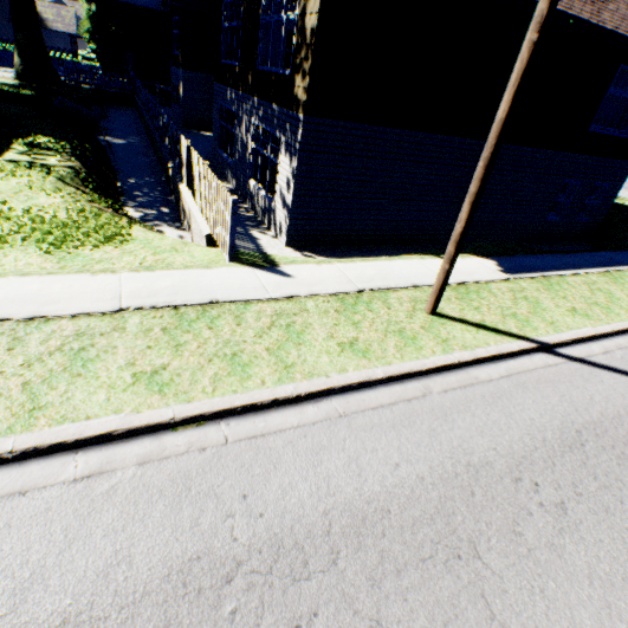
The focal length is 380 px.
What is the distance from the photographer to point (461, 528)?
11.8 feet

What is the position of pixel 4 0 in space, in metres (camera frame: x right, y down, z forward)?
(-54.44, -55.08, 62.90)

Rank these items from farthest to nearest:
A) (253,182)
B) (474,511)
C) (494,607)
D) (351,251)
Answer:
(253,182) → (351,251) → (474,511) → (494,607)

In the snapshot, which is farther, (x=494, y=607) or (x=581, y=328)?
(x=581, y=328)

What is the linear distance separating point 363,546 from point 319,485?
63 cm

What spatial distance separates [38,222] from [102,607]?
7.00m

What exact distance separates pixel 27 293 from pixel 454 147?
1148 cm

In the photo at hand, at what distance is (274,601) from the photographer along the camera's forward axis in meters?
2.85

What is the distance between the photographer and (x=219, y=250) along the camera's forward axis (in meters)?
7.96

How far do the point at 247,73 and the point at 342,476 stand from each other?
43.3 ft

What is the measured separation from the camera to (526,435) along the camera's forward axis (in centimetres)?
475

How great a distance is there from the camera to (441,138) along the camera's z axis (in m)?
11.1

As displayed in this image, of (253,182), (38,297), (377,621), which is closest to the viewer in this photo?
(377,621)

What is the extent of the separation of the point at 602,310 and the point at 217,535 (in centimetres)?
870

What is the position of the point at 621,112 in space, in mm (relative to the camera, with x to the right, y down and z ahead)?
(12861, -8453, 15773)

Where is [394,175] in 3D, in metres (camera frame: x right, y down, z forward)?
(2.38, -4.13, 11.13)

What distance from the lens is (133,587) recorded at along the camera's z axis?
9.08 ft

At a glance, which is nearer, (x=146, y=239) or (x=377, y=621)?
(x=377, y=621)

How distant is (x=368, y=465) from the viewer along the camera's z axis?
3.99 meters

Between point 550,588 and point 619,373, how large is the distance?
4505 millimetres

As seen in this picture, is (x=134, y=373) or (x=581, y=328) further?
(x=581, y=328)

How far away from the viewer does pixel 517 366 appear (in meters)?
6.02

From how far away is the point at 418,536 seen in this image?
3454mm
